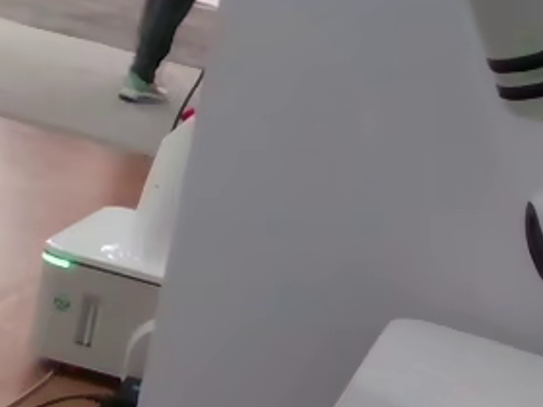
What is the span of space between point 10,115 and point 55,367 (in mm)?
1413

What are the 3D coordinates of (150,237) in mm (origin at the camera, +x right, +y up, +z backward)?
(-190, -54, -1892)

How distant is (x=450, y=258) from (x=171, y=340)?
0.652ft

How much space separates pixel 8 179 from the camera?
2800 millimetres

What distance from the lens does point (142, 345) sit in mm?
1830

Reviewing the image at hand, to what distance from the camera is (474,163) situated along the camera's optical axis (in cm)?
73.1

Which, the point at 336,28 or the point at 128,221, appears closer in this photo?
the point at 336,28

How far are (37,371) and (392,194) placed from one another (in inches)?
50.61

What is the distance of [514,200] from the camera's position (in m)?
0.73

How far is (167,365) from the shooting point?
81.1 centimetres

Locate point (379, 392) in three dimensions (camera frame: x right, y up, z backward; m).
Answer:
(0.057, -0.101, -0.628)

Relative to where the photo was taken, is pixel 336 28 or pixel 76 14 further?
pixel 76 14

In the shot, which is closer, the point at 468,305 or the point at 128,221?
the point at 468,305

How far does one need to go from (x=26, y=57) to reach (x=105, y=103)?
1.291ft

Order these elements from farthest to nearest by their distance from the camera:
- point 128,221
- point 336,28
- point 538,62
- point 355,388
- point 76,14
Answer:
point 76,14, point 128,221, point 336,28, point 355,388, point 538,62

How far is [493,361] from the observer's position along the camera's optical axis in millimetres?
710

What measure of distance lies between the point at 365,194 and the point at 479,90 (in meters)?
0.10

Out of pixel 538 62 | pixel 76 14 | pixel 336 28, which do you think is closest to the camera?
pixel 538 62

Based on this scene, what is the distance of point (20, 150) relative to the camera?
119.07 inches

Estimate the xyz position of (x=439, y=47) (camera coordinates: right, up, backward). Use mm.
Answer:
(103, 97, -720)

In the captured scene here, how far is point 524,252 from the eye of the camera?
0.74 meters

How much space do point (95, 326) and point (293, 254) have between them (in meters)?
1.17

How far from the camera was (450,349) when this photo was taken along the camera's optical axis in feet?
2.33
